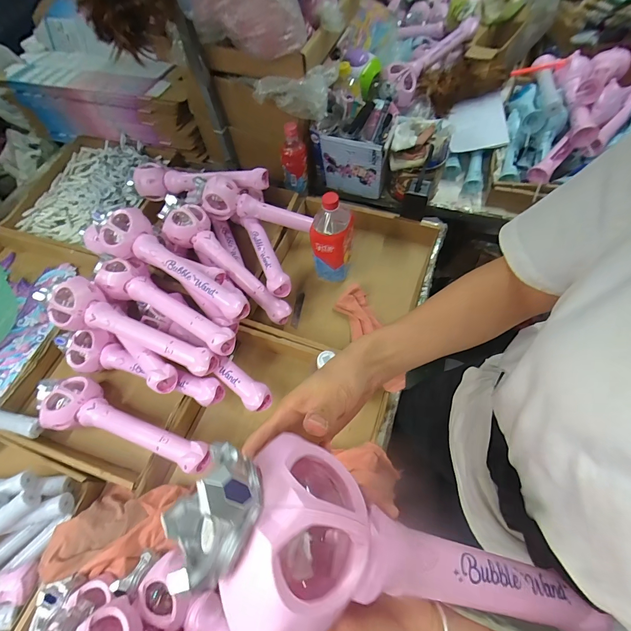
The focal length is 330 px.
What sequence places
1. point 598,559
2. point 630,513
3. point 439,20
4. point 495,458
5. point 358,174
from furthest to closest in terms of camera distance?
point 439,20 > point 358,174 > point 495,458 > point 598,559 > point 630,513

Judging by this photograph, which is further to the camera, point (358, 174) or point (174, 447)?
point (358, 174)

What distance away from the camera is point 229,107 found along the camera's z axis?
2.543 ft

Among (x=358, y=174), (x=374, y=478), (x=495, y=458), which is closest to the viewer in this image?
(x=495, y=458)

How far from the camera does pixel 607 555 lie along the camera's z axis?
21.7 cm

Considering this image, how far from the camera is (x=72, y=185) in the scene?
93.6cm

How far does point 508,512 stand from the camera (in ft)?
1.13

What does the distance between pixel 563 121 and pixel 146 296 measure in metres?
1.07

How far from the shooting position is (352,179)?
2.763ft

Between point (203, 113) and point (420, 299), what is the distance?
0.70 meters

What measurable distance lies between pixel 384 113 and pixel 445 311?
1.962ft

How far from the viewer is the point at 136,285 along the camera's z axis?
649mm

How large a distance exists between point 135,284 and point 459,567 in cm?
66.5

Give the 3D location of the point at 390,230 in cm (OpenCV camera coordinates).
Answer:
(18.5, -21.1, 81.2)

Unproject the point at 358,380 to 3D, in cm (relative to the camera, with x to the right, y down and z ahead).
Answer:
(3.7, 5.5, 27.9)

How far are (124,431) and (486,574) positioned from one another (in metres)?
0.57

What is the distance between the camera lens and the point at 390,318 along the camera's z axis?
705 millimetres

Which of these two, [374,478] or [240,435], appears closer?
[374,478]

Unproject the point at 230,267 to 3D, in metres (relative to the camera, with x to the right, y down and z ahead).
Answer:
(-0.180, -0.103, 0.695)

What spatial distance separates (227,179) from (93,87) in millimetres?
508

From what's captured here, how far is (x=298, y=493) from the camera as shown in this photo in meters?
0.17

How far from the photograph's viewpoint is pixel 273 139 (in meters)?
0.81

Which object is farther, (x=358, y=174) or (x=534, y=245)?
(x=358, y=174)
